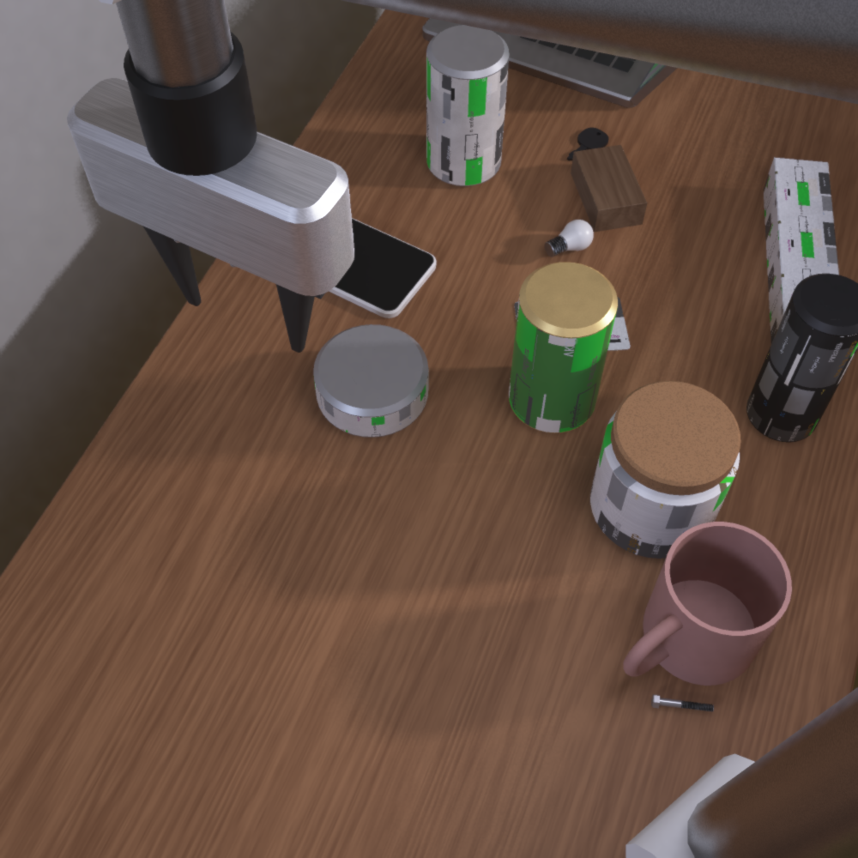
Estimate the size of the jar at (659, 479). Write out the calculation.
Physical size ≈ 12.2 cm
Endpoints: (630, 552), (696, 386)
Size in the image = √((696 - 630)² + (552 - 386)²) = 179 px
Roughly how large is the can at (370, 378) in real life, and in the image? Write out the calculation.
Physical size ≈ 8.7 cm
Endpoints: (370, 324), (370, 437)
Size in the image = 437 - 324 = 113 px
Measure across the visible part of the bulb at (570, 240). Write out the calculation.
Physical size ≈ 4.1 cm
Endpoints: (552, 257), (590, 224)
Size in the image = √((590 - 552)² + (257 - 224)²) = 50 px
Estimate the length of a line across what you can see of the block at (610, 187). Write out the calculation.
Physical size ≈ 4.8 cm
Endpoints: (581, 199), (635, 177)
Size in the image = √((635 - 581)² + (199 - 177)²) = 58 px
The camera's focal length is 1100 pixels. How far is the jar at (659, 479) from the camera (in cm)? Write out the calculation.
Distance from the camera = focal length · physical size / size in the image = 1100 · 12.2 / 179 = 75.0 cm
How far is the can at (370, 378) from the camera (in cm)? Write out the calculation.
Distance from the camera = focal length · physical size / size in the image = 1100 · 8.7 / 113 = 84.7 cm
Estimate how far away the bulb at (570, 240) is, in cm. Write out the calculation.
Distance from the camera = focal length · physical size / size in the image = 1100 · 4.1 / 50 = 90.2 cm
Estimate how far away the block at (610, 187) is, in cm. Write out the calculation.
Distance from the camera = focal length · physical size / size in the image = 1100 · 4.8 / 58 = 91.0 cm
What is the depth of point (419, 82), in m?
1.041
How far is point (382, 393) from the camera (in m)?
0.798
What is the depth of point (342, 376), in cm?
80.7
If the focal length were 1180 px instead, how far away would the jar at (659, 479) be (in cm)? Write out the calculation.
Distance from the camera = focal length · physical size / size in the image = 1180 · 12.2 / 179 = 80.4 cm
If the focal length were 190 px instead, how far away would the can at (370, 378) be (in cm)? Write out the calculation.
Distance from the camera = focal length · physical size / size in the image = 190 · 8.7 / 113 = 14.6 cm
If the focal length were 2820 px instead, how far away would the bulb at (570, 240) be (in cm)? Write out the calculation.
Distance from the camera = focal length · physical size / size in the image = 2820 · 4.1 / 50 = 231.2 cm
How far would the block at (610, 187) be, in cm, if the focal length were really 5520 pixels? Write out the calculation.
Distance from the camera = focal length · physical size / size in the image = 5520 · 4.8 / 58 = 456.8 cm
